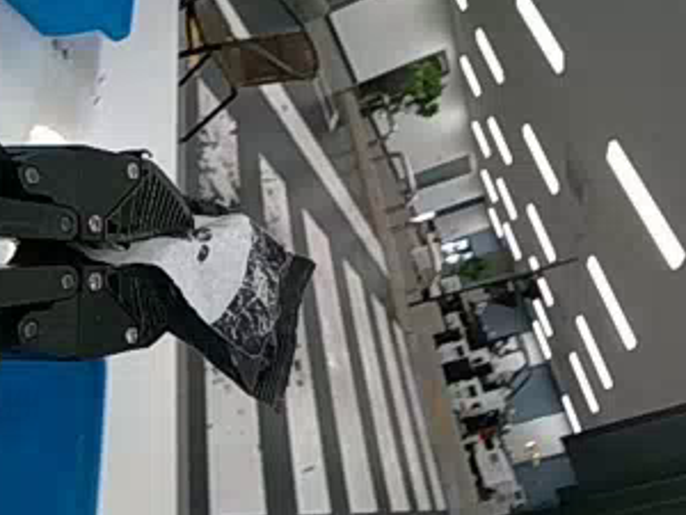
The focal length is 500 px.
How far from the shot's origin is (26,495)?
277 mm

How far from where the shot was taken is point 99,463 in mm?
294

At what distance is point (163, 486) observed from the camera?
448 mm

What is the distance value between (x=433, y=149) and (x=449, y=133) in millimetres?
324

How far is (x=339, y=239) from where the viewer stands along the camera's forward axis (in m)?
5.034

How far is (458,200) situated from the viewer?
24.292 ft

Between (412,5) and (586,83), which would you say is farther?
(412,5)

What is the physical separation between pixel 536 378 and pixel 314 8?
6.384 meters

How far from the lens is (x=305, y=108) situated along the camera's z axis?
17.907ft

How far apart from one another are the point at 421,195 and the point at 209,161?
5272 millimetres

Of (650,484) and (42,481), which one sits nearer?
(42,481)

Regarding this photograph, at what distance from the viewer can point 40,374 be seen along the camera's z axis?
1.011ft

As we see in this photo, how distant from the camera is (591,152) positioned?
181.03 inches

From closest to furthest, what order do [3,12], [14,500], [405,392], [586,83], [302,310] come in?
[14,500], [3,12], [302,310], [586,83], [405,392]

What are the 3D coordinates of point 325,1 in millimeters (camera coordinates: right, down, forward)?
(-256, -3789, 7244)

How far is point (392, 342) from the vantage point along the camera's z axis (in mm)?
5939

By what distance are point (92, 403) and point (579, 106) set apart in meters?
5.044

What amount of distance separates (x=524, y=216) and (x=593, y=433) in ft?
19.392

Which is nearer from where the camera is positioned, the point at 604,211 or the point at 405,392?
the point at 604,211

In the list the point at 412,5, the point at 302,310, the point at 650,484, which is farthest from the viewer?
the point at 412,5

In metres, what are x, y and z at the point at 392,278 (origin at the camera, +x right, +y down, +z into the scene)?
(0.699, 0.291, 7.103)

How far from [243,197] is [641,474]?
233.8 centimetres

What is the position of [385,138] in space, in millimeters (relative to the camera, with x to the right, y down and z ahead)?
(641, -1813, 7525)
